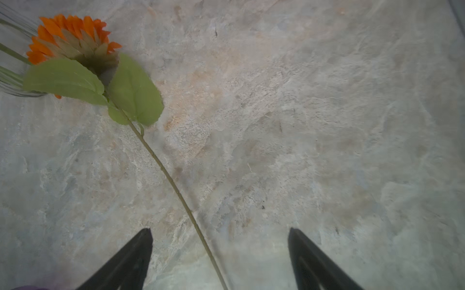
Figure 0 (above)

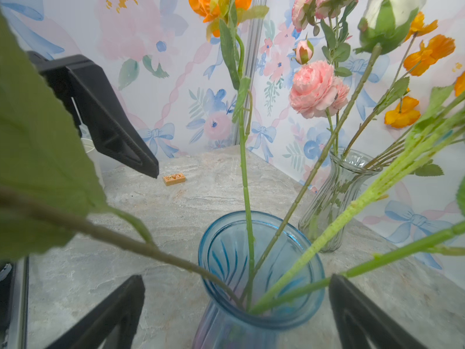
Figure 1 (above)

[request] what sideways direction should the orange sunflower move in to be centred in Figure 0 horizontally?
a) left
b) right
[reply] b
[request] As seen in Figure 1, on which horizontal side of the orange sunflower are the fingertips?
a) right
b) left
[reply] b
